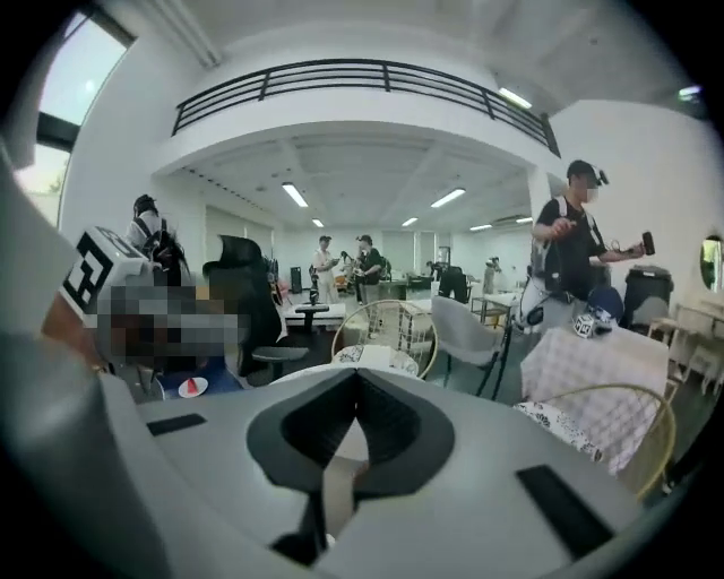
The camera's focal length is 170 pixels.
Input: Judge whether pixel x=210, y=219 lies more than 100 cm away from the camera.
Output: yes
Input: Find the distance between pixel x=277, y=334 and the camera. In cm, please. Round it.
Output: 111 cm
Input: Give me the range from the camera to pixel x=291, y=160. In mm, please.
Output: 2083 mm
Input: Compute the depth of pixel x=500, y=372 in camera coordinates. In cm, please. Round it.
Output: 85 cm
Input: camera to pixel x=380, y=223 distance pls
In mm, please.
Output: 5351 mm
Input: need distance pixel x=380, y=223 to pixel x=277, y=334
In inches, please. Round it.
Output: 198 in
